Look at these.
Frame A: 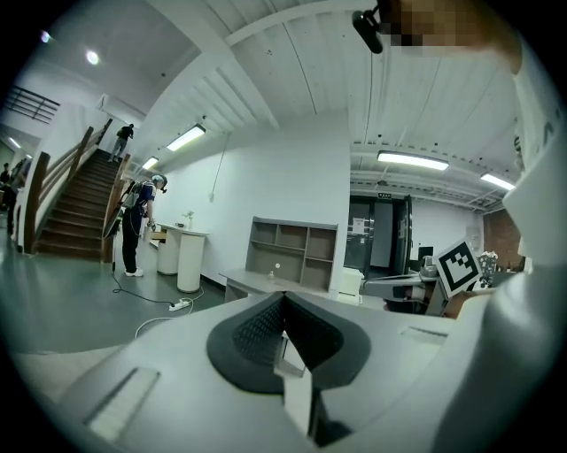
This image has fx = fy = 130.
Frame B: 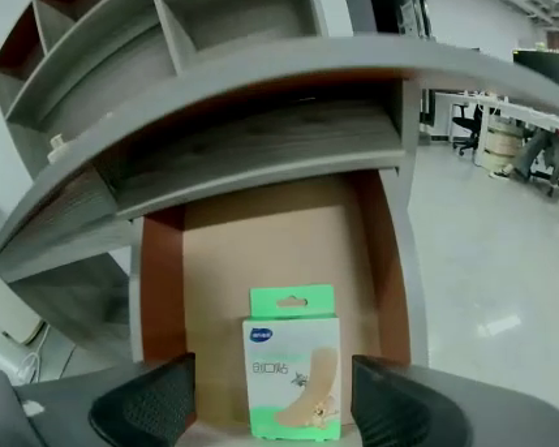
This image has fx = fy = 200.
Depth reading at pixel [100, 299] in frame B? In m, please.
about 0.55 meters

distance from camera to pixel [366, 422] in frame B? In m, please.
about 0.06 meters

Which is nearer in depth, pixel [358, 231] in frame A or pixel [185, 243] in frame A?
pixel [185, 243] in frame A

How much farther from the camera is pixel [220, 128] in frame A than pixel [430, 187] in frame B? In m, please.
0.52 meters

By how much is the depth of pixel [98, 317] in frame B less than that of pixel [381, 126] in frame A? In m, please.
0.90 meters

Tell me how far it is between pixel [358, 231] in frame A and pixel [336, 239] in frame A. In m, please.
about 3.05 meters

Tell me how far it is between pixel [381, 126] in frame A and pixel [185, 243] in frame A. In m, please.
about 3.14 meters

